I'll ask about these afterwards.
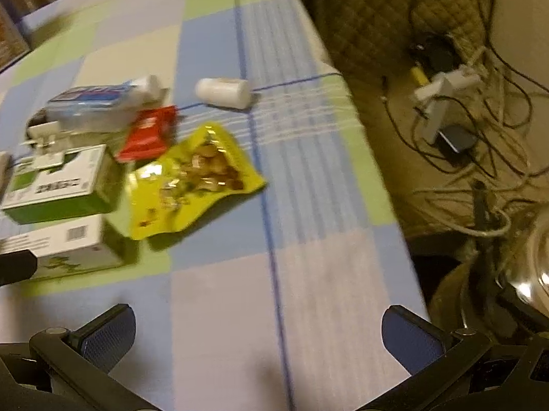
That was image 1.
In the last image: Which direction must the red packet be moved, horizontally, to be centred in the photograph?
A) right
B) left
A
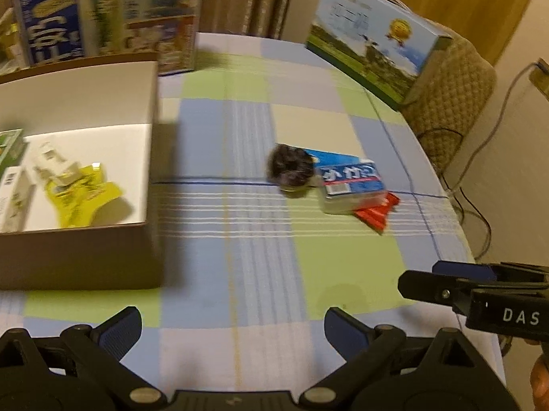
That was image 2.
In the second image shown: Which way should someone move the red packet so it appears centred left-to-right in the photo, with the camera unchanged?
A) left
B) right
A
